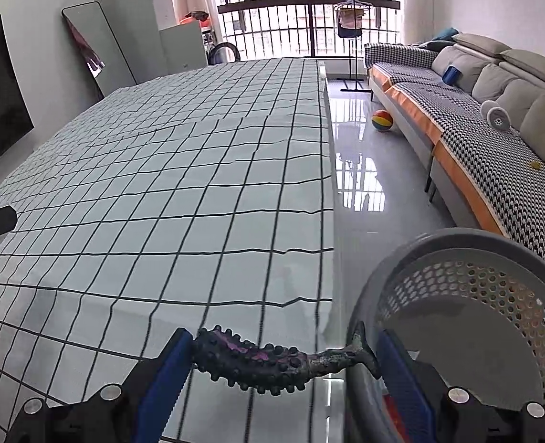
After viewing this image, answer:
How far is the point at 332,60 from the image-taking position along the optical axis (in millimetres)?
3302

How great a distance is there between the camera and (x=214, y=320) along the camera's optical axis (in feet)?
0.581

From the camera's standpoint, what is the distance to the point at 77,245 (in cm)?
26.1

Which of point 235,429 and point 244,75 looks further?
point 244,75

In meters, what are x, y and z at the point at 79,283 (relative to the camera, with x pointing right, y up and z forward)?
(-0.174, -0.049, 0.218)

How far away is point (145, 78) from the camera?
207.5cm

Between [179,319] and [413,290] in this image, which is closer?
[179,319]

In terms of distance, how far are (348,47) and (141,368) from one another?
4.121 m

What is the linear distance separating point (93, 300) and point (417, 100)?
166.5 centimetres

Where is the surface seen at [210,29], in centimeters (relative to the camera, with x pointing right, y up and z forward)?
(-77.2, 238.9, 299.6)

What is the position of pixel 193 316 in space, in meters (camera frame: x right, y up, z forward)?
(-0.052, -0.062, 0.181)

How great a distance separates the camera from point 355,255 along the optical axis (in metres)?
1.181

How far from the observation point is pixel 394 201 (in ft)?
4.696

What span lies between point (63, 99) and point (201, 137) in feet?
6.173

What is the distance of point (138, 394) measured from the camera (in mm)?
67

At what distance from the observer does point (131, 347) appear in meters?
0.167

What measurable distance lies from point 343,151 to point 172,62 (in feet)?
5.028

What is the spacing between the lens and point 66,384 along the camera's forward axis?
0.145 m

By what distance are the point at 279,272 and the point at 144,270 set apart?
11.0cm

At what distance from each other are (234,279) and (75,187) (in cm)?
33.3

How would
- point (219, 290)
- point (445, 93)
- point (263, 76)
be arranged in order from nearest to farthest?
point (219, 290)
point (263, 76)
point (445, 93)

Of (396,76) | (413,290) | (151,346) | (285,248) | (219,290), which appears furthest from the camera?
(396,76)

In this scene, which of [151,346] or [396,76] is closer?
[151,346]
